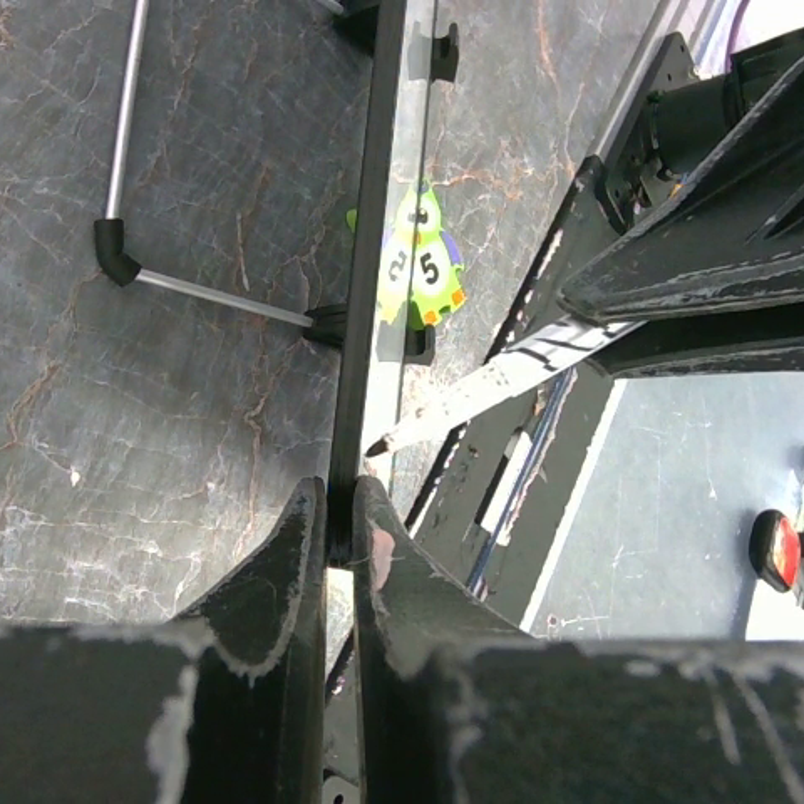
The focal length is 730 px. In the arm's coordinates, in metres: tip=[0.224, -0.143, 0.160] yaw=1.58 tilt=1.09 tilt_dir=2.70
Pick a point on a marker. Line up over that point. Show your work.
Marker: at (543, 355)
Going straight down, the gripper lands at: (79, 469)
Error right in the image ≈ 0.037 m
Error up in the image ≈ 0.030 m
Image right, in the arm's axes = (cos(yaw), sin(yaw)) = (cos(1.58), sin(1.58)) = (-0.009, 1.000)
Image up, in the arm's axes = (-sin(yaw), cos(yaw)) = (-1.000, -0.009)
Move = error right · image right + error up · image up = 0.037 · (-0.009, 1.000) + 0.030 · (-1.000, -0.009) = (-0.030, 0.037) m
Goal = tip + move = (0.224, -0.143) + (-0.030, 0.037) = (0.194, -0.106) m
Length of the move = √((-0.030)² + 0.037²) = 0.048 m
Lined up already (within 0.02 m)? 0.048 ≥ 0.02, so no
